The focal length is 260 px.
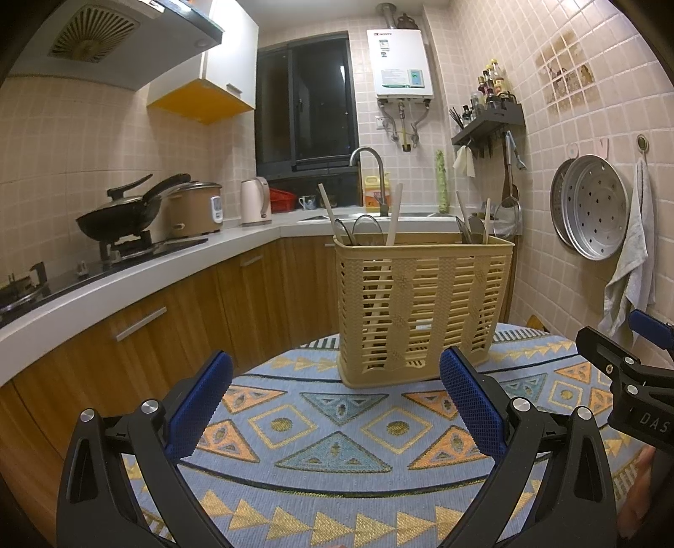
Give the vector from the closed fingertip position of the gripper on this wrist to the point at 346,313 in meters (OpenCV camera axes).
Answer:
(0.009, -0.004, 0.104)

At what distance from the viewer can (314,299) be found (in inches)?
45.30

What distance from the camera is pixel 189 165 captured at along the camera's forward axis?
3.905 feet

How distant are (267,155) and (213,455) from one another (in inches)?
71.75

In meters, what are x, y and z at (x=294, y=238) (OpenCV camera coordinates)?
(-0.179, -0.173, 1.079)

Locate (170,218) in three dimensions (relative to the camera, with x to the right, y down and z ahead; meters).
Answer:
(-0.785, -0.289, 1.015)

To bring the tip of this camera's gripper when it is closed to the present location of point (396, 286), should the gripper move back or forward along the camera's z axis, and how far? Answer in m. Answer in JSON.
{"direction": "forward", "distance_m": 0.092}

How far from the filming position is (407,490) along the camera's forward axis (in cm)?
13.7

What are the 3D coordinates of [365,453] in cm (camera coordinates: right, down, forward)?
(2.3, 14.0, 17.5)

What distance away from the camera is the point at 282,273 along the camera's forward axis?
44.74 inches

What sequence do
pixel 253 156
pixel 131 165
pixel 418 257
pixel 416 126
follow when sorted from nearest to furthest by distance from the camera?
pixel 418 257, pixel 131 165, pixel 416 126, pixel 253 156

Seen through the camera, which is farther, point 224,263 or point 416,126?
point 416,126

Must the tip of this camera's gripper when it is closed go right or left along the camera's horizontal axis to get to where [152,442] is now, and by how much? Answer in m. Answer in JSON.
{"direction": "left", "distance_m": 0.049}

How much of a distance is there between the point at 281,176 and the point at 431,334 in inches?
64.92

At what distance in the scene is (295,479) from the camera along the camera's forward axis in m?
0.15

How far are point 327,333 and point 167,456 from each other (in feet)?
3.82

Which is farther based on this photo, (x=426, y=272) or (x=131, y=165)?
(x=131, y=165)

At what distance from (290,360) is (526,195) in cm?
106.3

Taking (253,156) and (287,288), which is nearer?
(287,288)

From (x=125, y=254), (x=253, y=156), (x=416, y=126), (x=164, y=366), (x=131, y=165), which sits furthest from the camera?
(x=253, y=156)

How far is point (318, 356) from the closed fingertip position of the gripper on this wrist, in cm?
19.2

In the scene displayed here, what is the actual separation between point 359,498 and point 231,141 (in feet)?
5.47

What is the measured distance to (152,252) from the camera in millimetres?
602

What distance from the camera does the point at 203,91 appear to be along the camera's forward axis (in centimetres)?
85.0

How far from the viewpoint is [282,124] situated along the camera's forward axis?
5.084 ft

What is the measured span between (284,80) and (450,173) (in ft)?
4.36

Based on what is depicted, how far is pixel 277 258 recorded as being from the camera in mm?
1073
